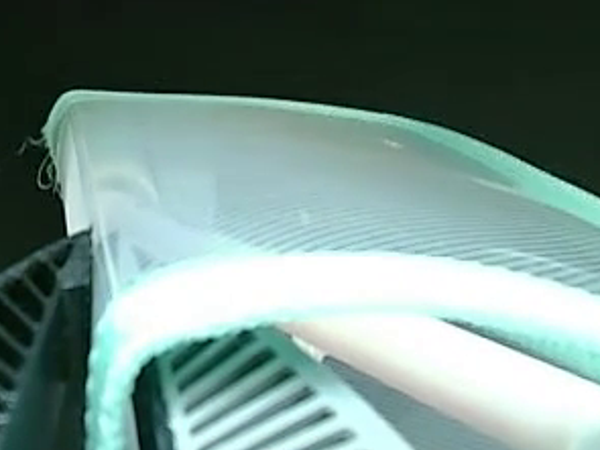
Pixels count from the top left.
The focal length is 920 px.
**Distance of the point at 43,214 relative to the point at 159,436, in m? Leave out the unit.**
0.194

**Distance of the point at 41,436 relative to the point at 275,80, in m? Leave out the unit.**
0.209

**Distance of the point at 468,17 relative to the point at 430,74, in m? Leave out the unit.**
0.026

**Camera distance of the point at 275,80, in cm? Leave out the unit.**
30.3

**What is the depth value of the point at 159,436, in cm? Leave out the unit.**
10.0

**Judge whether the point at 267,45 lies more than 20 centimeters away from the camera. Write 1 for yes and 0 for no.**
1

